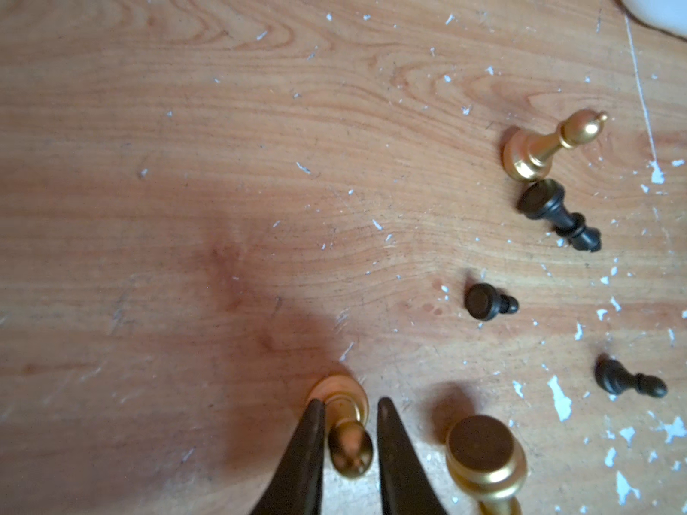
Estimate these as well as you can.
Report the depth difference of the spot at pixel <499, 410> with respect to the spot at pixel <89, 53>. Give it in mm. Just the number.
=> 23
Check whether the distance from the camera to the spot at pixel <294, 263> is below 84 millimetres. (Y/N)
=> N
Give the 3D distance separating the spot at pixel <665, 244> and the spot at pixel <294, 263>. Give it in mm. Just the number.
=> 212
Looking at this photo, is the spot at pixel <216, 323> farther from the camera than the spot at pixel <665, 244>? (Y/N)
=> N
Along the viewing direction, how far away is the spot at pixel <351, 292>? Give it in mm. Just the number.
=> 124
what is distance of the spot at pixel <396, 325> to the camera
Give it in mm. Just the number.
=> 127
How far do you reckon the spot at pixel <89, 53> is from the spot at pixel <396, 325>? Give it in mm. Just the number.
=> 159
